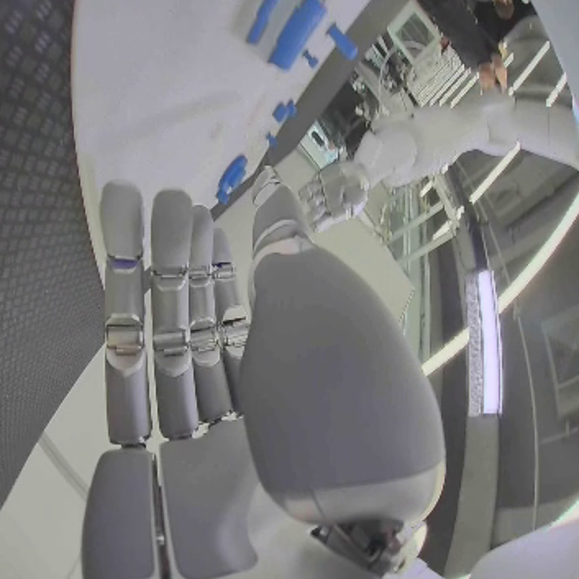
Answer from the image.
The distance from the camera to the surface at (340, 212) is 15.8 inches.
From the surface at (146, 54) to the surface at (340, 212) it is 14.5 inches.
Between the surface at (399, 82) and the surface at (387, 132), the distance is 17.1 inches.
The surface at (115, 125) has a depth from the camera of 3.5 inches.
